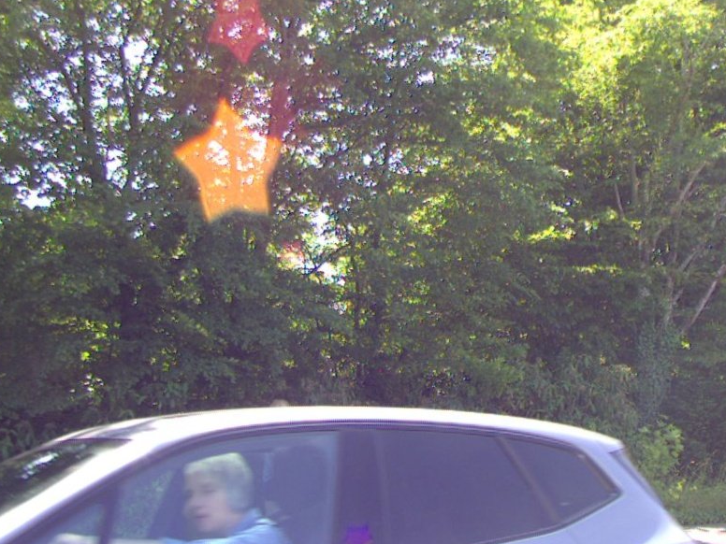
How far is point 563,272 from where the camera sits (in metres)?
15.9

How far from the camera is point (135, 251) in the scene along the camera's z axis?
32.6ft

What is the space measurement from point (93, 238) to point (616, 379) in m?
8.56

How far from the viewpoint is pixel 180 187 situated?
10.8 metres

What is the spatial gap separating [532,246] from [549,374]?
313 cm

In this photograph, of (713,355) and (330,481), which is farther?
(713,355)

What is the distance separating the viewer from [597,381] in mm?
14313

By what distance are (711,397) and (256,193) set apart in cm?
880

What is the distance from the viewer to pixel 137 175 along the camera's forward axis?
10.9 m

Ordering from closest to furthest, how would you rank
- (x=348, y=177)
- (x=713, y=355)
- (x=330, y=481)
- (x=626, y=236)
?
(x=330, y=481)
(x=348, y=177)
(x=626, y=236)
(x=713, y=355)

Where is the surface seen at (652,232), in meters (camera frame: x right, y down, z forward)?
(5.73, -0.72, 18.85)

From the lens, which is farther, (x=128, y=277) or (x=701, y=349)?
(x=701, y=349)

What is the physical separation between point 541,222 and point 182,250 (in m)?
6.61

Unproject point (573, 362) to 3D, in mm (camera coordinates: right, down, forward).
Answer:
(3600, 1503, 15985)

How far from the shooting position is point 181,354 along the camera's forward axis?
34.0 feet

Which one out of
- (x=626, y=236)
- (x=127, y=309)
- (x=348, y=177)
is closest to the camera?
(x=127, y=309)

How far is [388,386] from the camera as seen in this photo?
45.9 feet

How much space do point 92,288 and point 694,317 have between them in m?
13.6

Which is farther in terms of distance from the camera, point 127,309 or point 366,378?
point 366,378

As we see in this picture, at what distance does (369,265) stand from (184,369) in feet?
13.6

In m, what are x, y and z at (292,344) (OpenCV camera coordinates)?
(-0.94, 0.91, 11.98)

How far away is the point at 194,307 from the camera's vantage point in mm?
11415

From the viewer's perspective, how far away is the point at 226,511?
13.0 ft
